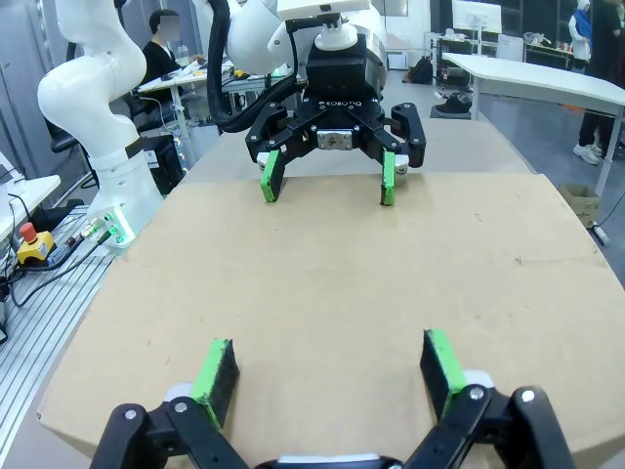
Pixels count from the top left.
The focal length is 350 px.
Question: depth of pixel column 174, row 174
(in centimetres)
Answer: Approximately 212.4 cm

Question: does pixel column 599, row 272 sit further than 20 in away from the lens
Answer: No

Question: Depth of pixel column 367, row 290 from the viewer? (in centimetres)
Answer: Approximately 18.0 cm

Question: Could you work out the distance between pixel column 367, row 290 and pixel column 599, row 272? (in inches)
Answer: Approximately 5.8 in

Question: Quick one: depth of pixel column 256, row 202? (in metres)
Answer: Approximately 0.264 m

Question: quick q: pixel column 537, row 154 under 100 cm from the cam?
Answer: No

